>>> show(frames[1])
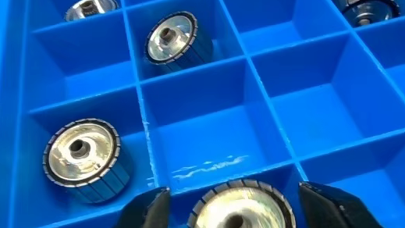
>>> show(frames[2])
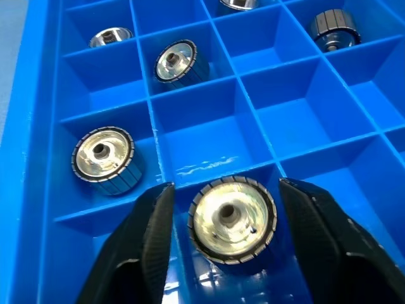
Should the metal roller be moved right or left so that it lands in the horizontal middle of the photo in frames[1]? right
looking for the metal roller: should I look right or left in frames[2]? left
